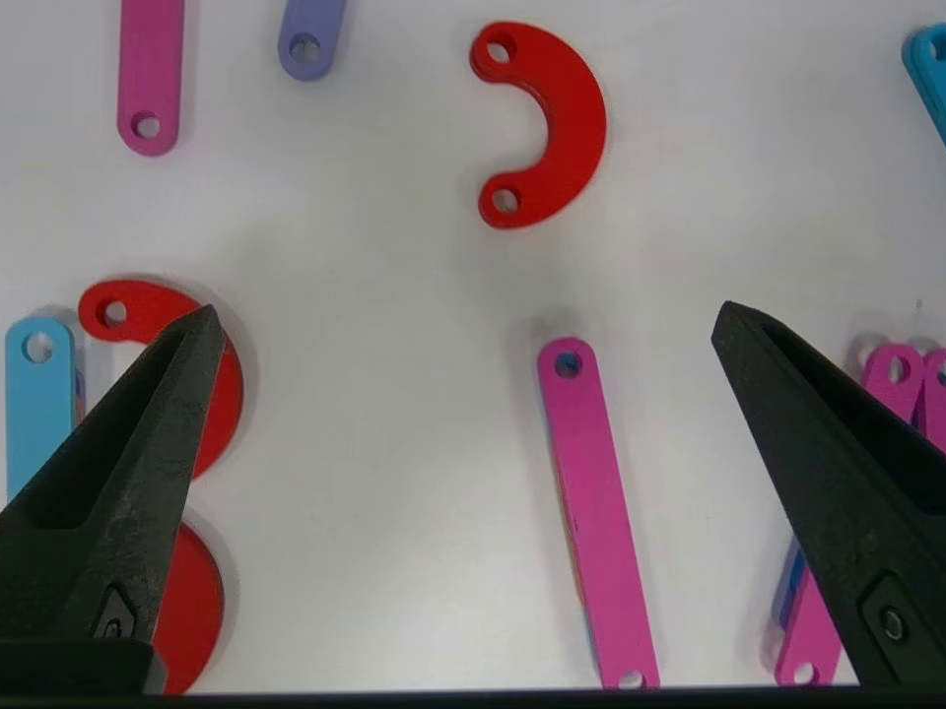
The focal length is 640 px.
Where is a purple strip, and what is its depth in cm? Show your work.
Location: (311, 35)
Endpoints: (280, 31), (337, 44)
Span in the image = √((337 - 280)² + (44 - 31)²) = 58 px
True span ≈ 1.9 cm
Depth = focal length × true span / span in the image = 640 × 1.9 / 58 = 21.0 cm
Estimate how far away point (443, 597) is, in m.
0.219
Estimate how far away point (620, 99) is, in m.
0.221
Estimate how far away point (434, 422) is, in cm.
21.8
